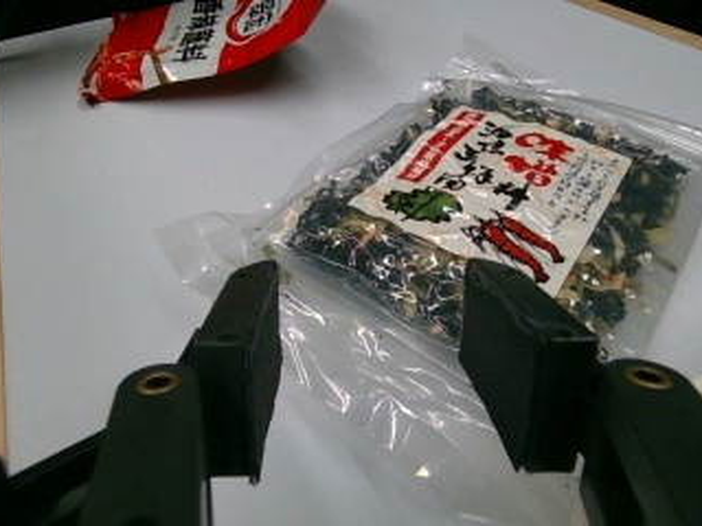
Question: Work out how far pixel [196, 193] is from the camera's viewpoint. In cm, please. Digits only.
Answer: 27.3

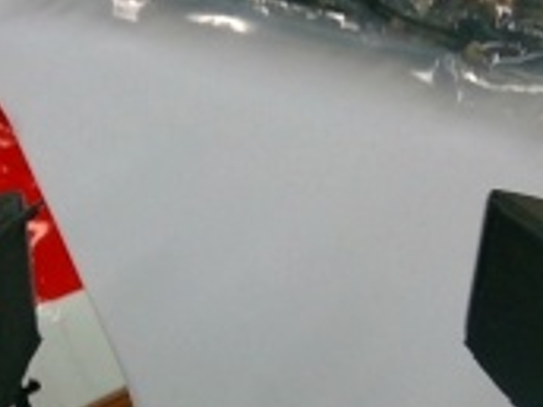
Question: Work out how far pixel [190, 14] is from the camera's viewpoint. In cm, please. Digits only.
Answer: 27.3

